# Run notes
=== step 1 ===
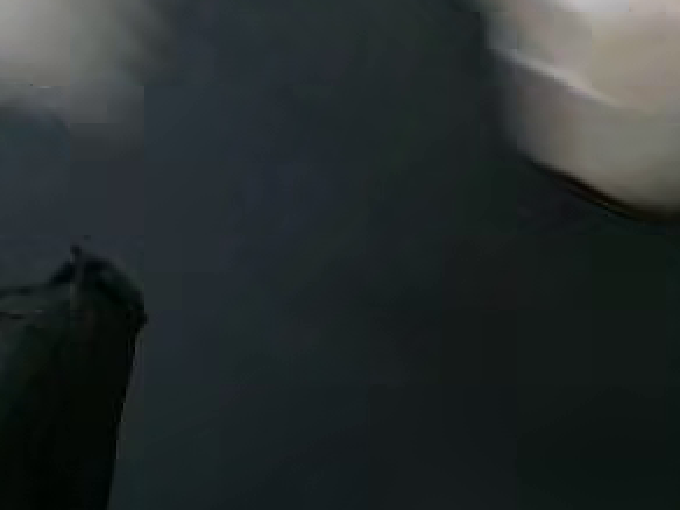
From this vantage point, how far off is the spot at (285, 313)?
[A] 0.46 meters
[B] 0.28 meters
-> [B] 0.28 meters
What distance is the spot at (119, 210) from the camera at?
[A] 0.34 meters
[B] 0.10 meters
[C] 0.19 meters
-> [A] 0.34 meters
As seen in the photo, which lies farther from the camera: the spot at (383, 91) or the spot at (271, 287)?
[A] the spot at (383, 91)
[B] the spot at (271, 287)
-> [A] the spot at (383, 91)
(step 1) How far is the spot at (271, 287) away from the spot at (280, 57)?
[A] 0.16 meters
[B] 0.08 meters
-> [A] 0.16 meters
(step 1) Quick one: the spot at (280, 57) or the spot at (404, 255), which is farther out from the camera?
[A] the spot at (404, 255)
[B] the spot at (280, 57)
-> [B] the spot at (280, 57)
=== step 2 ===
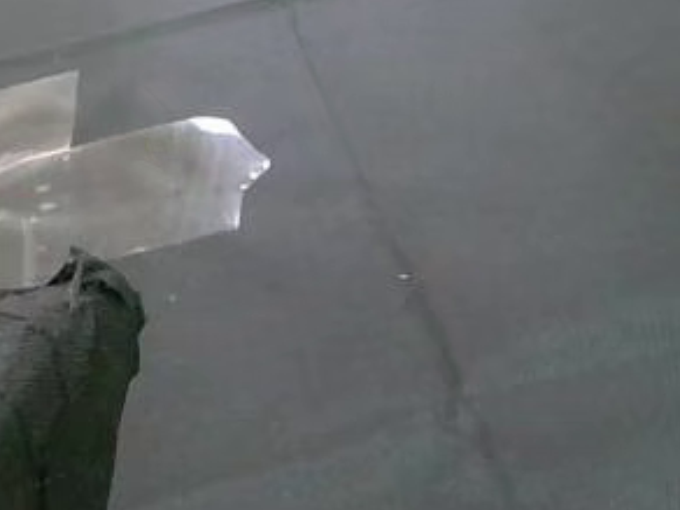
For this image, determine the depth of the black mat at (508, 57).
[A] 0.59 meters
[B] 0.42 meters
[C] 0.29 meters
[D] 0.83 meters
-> [C] 0.29 meters
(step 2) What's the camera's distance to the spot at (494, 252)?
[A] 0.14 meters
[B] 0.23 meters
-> [B] 0.23 meters
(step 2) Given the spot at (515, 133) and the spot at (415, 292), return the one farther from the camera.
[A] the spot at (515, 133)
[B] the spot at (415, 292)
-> [A] the spot at (515, 133)
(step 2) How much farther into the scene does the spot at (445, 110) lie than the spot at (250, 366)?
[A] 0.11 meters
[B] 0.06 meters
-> [B] 0.06 meters
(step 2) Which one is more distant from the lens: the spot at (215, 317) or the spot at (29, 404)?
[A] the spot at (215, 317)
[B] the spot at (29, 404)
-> [A] the spot at (215, 317)
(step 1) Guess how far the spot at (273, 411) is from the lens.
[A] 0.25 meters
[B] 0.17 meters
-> [A] 0.25 meters
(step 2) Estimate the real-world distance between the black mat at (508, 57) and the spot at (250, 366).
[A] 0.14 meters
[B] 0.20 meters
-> [A] 0.14 meters
